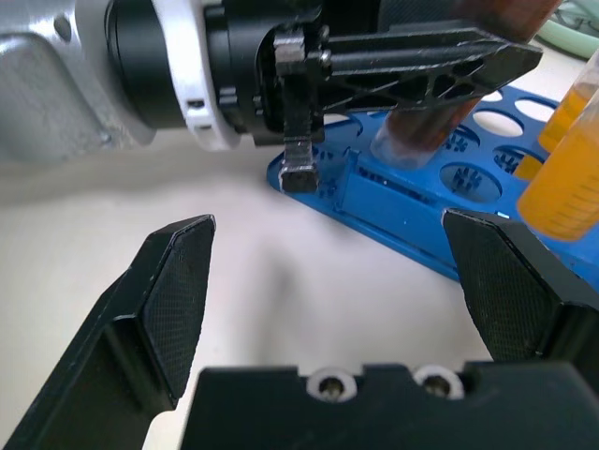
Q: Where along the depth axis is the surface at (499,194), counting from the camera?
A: The surface at (499,194) sits about 6.6in away.
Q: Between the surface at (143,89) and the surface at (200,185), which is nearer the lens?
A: The surface at (143,89), I think.
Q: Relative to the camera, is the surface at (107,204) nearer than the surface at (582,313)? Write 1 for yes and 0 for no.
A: 0
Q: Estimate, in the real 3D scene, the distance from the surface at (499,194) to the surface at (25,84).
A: That's roughly 7.2in.
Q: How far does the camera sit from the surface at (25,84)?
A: 4.2in, roughly.
